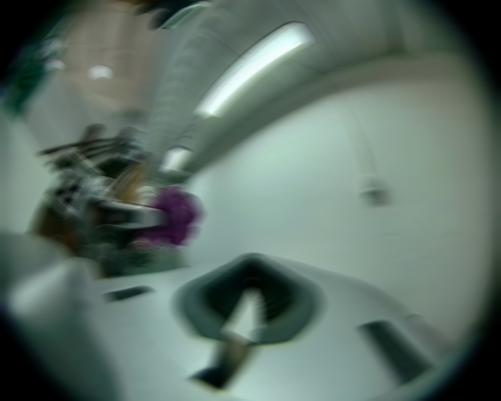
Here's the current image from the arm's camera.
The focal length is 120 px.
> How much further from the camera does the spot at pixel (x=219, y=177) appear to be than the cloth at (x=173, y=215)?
152.0 cm
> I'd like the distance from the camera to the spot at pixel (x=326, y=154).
68.4 cm
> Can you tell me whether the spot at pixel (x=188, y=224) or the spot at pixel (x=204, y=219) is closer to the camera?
The spot at pixel (x=188, y=224)
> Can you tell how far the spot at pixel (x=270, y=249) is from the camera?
83.5 cm
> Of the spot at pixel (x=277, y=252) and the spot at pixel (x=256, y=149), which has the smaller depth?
The spot at pixel (x=277, y=252)
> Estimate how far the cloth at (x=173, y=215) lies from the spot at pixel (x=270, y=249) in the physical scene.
78.4 cm
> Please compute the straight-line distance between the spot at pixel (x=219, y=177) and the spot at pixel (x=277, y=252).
133.5 cm
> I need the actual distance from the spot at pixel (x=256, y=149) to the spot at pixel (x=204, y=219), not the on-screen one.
126.7 cm
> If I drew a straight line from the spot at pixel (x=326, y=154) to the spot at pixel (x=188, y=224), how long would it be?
85.0 cm
